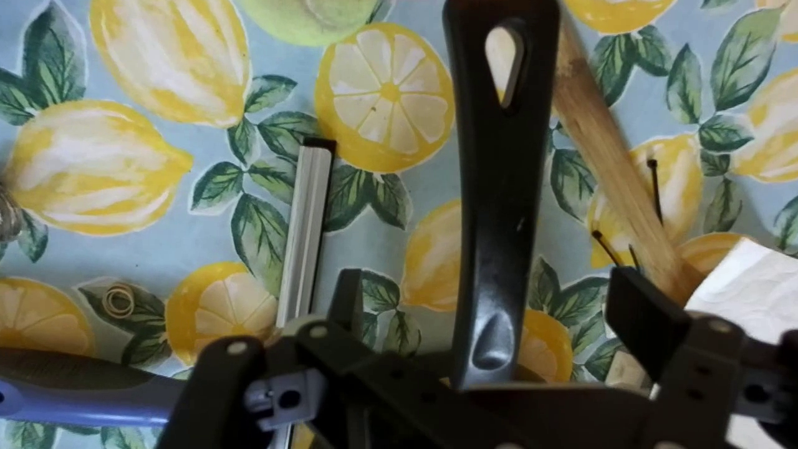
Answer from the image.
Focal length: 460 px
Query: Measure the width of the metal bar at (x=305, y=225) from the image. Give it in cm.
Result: My estimate is 1.8 cm.
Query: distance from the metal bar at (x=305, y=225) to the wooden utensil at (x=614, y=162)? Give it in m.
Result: I'd say 0.180 m.
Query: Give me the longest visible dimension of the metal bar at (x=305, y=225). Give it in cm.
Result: Around 10.1 cm long.
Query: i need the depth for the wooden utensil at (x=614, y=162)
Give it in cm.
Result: About 26.5 cm.
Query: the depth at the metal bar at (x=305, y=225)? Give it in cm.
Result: Looks like 24.8 cm.
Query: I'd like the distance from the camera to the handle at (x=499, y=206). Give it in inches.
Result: That's 6.0 in.
